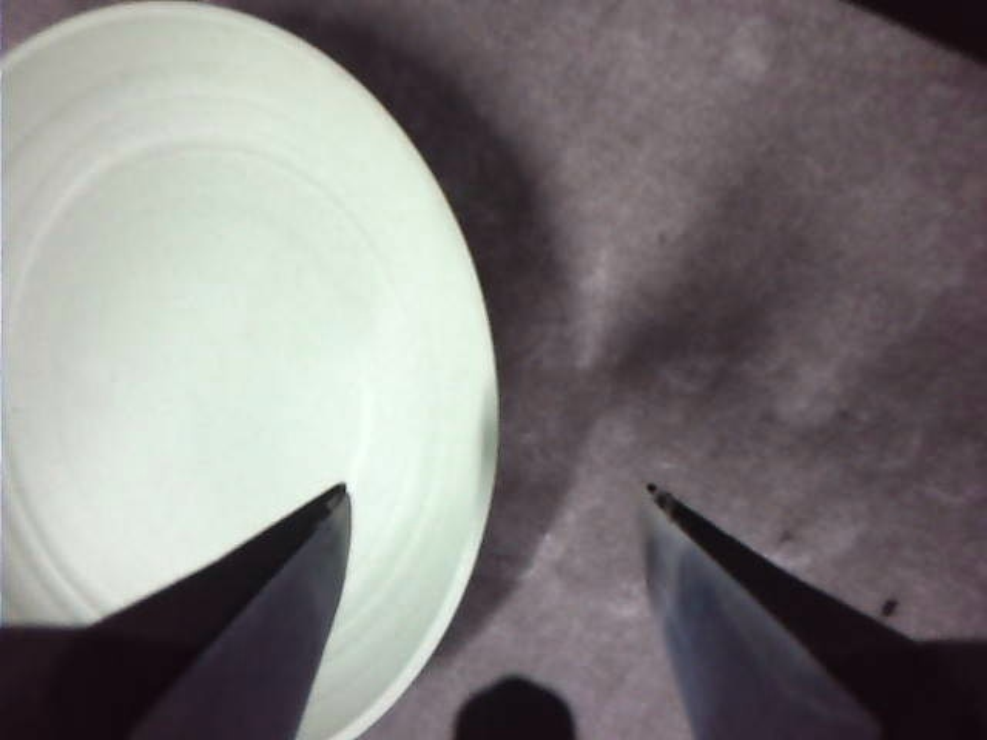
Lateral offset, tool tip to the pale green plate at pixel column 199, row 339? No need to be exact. 88 millimeters to the left
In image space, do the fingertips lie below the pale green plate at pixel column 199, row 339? yes
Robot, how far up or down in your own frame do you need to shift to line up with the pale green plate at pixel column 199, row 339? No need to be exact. 7 millimeters up
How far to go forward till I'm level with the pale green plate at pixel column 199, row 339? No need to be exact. ~76 millimeters
